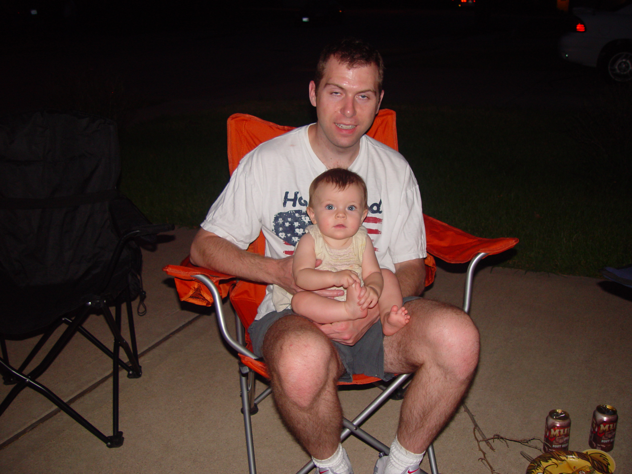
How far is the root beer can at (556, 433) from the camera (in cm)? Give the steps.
Opposite edges: (559, 409), (554, 450)
Physical size ≈ 16.8 cm
Size in the image = √((559 - 554)² + (450 - 409)²) = 41 px
Focal length ≈ 530 px
Distance = focal length × physical size / size in the image = 530 × 16.8 / 41 = 217.2 cm
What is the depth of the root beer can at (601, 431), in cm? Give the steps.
Opposite edges: (606, 404), (599, 449)
Physical size ≈ 18.2 cm
Size in the image = √((606 - 599)² + (449 - 404)²) = 46 px
Distance = focal length × physical size / size in the image = 530 × 18.2 / 46 = 209.7 cm
